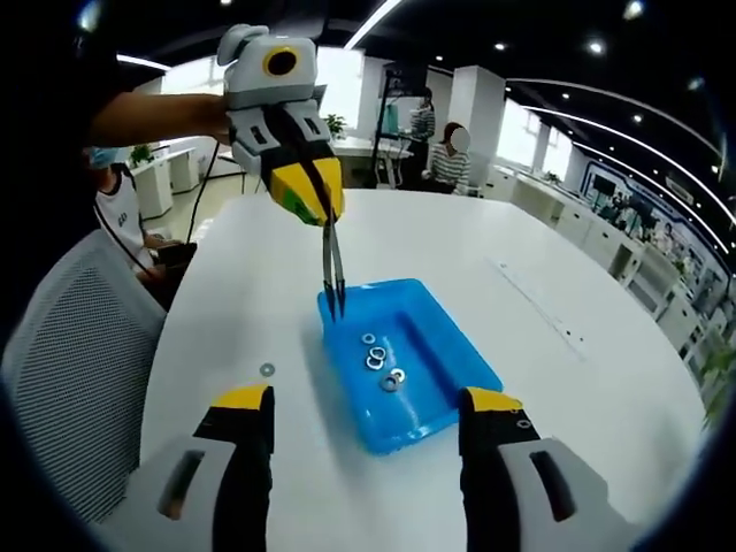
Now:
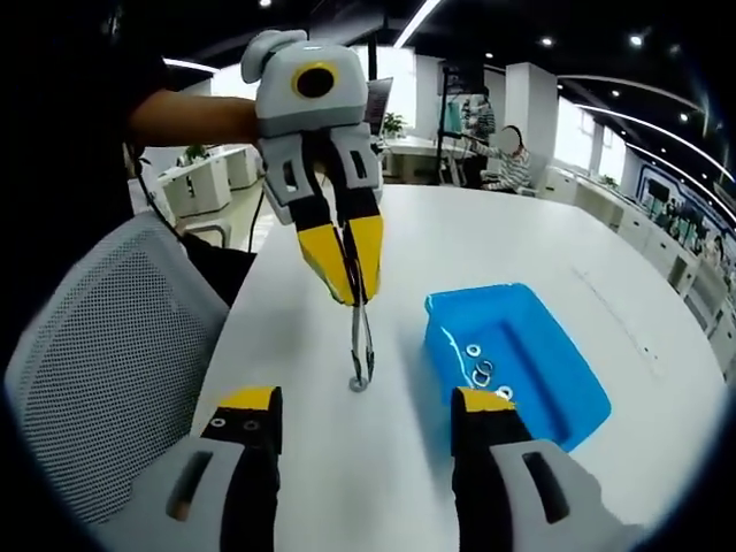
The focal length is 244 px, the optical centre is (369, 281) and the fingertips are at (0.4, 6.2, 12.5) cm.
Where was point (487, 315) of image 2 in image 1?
[380, 307]
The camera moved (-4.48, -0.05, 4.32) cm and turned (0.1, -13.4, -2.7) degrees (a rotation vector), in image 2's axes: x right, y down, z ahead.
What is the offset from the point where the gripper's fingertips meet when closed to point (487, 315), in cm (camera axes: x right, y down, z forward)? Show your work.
Same point in image 1: (380, 307)
Lens distortion: too large to triangulate
Estimated depth ≈ 23.5 cm
Right of the camera ≈ 12.4 cm
Down from the camera ≈ 3.7 cm
From the fingertips = (right, down, depth) - fingertips = (12.4, 3.7, 23.5) - (0.4, 6.2, 12.5) = (12.0, -2.5, 11.0) cm
Would the fingertips close on that exact spot? no
